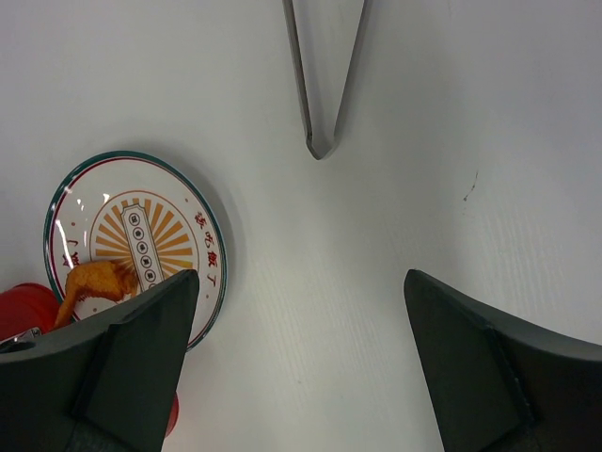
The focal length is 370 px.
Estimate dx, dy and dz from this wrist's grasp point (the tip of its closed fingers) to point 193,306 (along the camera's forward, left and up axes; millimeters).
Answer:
(-4, 42, -11)

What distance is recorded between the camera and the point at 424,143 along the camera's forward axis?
281 millimetres

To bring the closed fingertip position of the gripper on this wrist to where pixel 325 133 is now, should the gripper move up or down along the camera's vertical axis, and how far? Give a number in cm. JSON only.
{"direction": "up", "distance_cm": 9.8}

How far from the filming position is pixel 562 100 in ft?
0.836

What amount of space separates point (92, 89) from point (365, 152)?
266 millimetres

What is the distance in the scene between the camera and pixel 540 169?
0.866 feet

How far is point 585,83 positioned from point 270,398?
35.7 cm

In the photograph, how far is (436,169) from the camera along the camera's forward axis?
28.2 centimetres

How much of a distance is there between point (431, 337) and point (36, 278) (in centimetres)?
43.7

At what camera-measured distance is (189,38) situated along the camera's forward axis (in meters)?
0.317

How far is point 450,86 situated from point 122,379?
0.277 m

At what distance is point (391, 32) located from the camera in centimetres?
27.6

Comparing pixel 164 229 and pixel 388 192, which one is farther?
pixel 164 229

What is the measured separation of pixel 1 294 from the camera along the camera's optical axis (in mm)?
393

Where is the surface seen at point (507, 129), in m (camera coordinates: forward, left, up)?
(0.266, -0.148, 0.073)

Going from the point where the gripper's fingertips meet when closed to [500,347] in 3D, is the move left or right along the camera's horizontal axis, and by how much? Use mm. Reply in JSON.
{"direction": "right", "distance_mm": 44}

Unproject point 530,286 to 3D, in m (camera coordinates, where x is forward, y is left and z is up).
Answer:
(0.277, -0.171, -0.043)

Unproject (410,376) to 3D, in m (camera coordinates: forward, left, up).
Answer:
(0.310, -0.089, -0.123)

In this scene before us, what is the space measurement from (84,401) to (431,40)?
0.974ft

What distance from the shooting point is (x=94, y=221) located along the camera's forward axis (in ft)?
1.187

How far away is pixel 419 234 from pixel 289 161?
0.122 m

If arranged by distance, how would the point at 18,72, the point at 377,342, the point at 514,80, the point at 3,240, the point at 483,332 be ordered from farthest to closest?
the point at 3,240, the point at 18,72, the point at 377,342, the point at 514,80, the point at 483,332

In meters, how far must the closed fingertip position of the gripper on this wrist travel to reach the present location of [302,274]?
0.173

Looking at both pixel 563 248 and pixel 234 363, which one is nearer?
pixel 563 248

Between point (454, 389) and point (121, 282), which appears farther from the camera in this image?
point (121, 282)

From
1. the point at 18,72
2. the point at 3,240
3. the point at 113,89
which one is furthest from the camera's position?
the point at 3,240

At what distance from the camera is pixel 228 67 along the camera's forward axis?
31.2 cm
